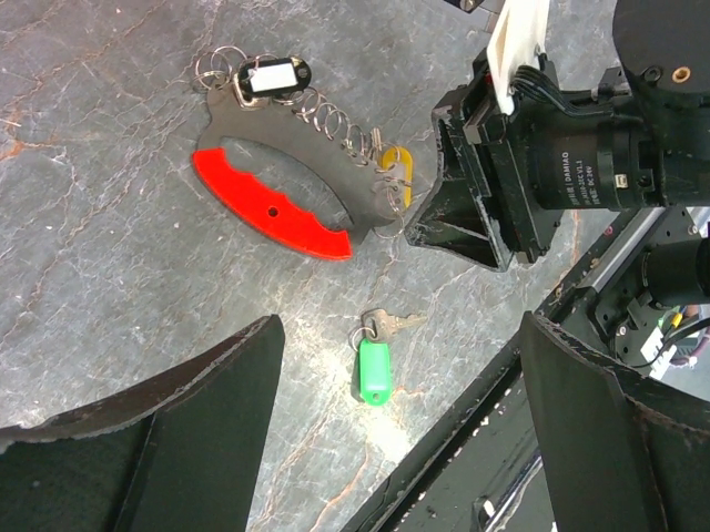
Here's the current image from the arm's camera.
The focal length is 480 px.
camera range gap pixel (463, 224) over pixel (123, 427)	0.196 m
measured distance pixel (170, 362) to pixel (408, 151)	0.224 m
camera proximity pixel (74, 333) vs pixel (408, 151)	Pixel (74, 333)
